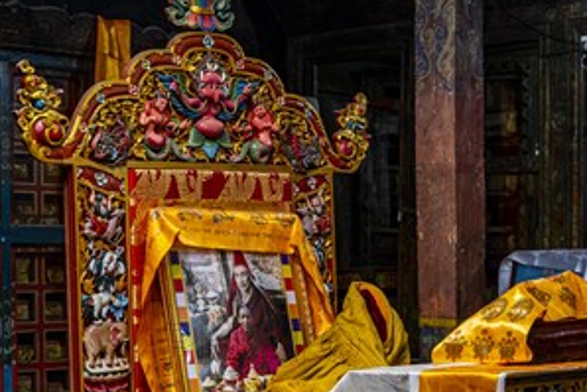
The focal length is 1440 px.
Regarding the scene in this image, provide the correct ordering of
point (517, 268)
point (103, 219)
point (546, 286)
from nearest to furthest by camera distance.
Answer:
point (546, 286) < point (103, 219) < point (517, 268)

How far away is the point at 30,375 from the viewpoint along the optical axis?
24.3 feet

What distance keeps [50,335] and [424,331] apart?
98.4 inches

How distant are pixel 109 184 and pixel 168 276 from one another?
41 cm

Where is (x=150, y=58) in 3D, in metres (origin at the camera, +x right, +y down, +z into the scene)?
(-0.54, -0.52, 5.47)

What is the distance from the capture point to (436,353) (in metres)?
4.39

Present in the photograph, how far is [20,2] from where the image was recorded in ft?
25.4

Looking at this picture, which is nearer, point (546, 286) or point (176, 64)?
point (546, 286)

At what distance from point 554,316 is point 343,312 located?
1.18 metres

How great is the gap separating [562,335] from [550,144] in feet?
13.1

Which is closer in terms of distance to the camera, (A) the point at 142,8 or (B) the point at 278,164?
(B) the point at 278,164

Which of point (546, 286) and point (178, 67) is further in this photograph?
point (178, 67)

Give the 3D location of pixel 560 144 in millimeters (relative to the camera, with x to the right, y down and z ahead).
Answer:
(1519, -292, 8157)

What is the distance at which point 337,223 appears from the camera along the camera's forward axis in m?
9.25

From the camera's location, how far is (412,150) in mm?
8841

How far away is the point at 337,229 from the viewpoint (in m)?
9.20

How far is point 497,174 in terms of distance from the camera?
8.46 metres

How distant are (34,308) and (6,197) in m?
0.60

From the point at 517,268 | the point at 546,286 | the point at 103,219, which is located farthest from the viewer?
the point at 517,268

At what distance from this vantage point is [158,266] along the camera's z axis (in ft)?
17.6

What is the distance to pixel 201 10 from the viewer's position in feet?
18.5

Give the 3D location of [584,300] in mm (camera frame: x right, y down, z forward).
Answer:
(941, 338, 4627)

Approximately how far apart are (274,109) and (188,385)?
3.92 ft
